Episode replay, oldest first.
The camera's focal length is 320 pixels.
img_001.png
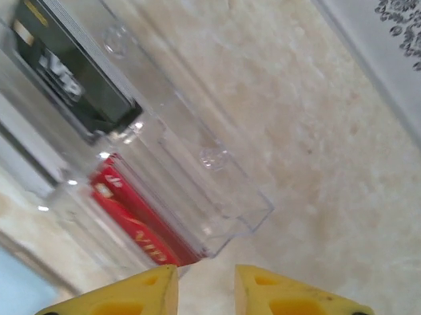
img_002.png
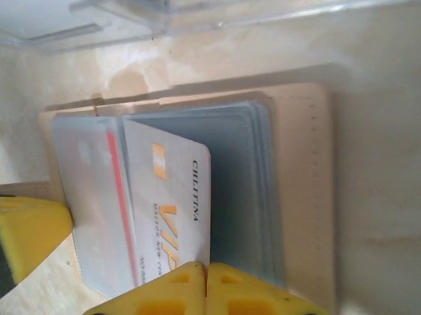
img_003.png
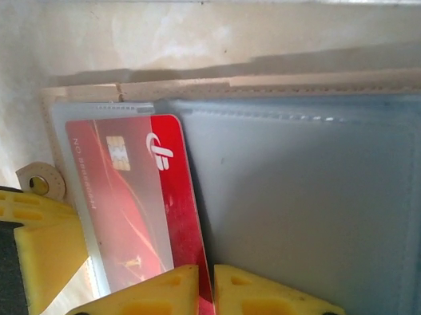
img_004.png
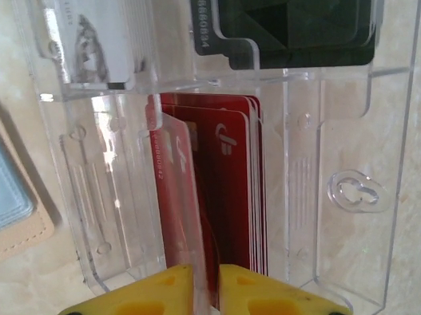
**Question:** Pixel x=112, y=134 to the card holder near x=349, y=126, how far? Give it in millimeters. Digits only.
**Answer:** 194

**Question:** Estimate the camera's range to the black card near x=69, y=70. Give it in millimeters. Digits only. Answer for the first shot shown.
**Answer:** 183

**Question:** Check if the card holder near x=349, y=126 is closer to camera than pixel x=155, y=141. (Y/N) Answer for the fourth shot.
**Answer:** N

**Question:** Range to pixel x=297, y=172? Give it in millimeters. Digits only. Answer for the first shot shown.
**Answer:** 353

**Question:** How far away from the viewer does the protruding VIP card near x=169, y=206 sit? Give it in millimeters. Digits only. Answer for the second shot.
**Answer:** 109

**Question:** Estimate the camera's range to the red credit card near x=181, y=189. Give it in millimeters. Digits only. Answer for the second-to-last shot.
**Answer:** 89

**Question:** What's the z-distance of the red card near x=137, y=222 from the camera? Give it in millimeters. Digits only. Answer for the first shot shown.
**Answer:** 214

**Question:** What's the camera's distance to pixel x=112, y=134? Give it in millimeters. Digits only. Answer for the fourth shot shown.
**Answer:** 148

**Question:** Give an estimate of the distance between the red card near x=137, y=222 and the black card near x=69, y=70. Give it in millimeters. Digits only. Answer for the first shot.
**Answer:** 106

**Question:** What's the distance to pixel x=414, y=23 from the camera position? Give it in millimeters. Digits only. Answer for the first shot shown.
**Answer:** 395

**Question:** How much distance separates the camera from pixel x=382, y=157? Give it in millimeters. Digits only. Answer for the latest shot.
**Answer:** 298

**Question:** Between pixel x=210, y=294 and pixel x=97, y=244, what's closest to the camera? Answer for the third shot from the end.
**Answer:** pixel x=210, y=294

